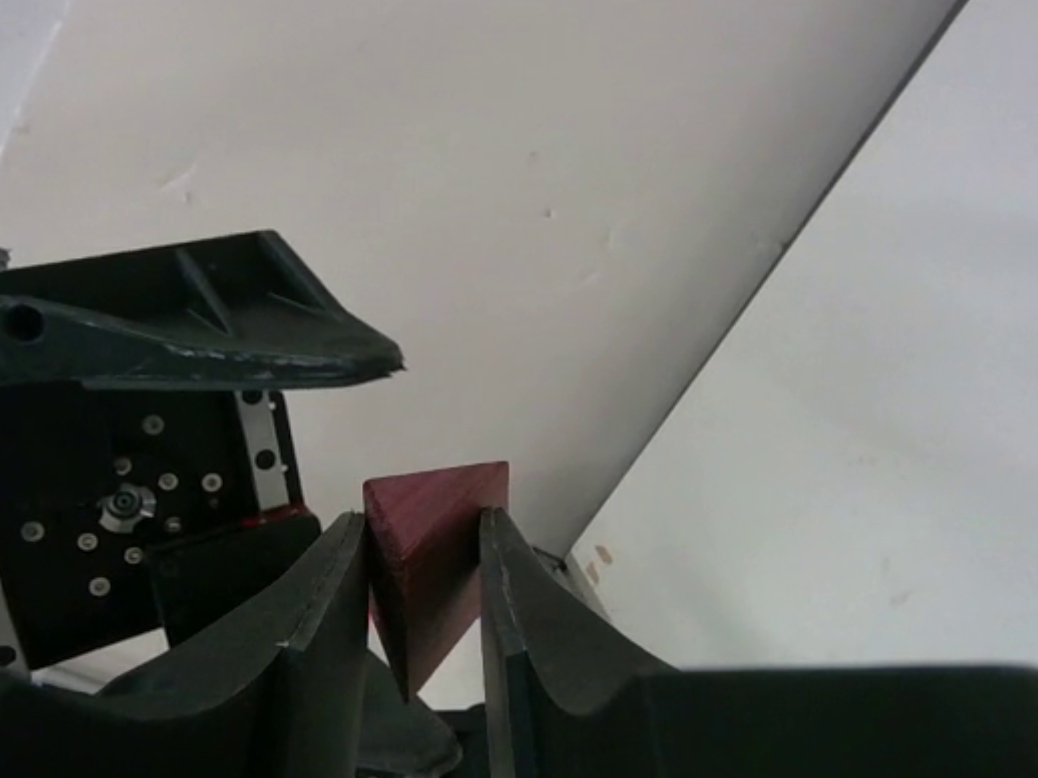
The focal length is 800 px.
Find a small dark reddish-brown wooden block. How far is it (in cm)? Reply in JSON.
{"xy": [421, 514], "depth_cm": 13.8}
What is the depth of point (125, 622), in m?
0.23
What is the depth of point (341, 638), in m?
0.11
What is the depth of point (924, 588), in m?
0.41
